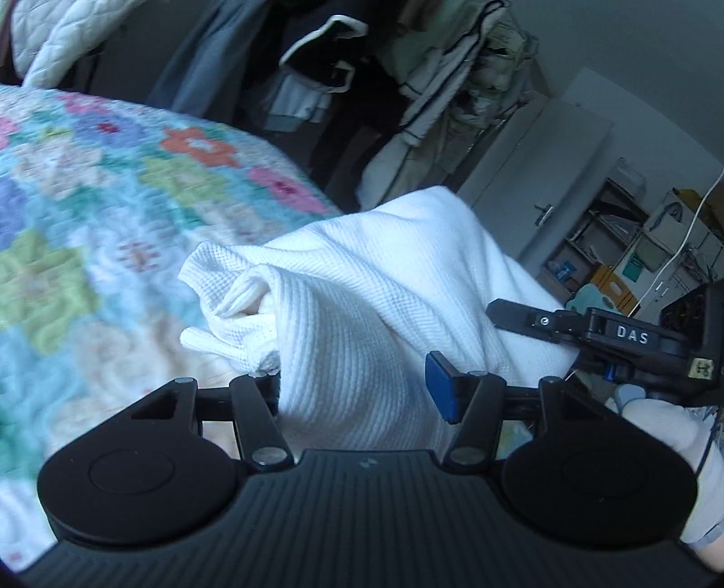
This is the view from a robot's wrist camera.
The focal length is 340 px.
**Question:** Which is nearer to the camera, would you say: the point at (484, 27) or the flowered quilt at (91, 217)? Not visible? Then just say n/a.
**Answer:** The flowered quilt at (91, 217)

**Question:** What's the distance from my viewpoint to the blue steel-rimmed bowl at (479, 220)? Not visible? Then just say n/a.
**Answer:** n/a

